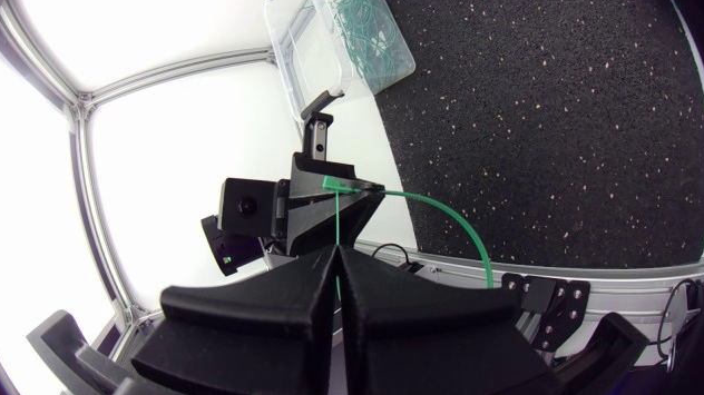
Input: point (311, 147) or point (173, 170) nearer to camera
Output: point (311, 147)
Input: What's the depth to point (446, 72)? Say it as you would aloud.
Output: three hundred forty-five millimetres
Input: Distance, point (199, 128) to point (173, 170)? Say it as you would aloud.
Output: one hundred fifty-five millimetres
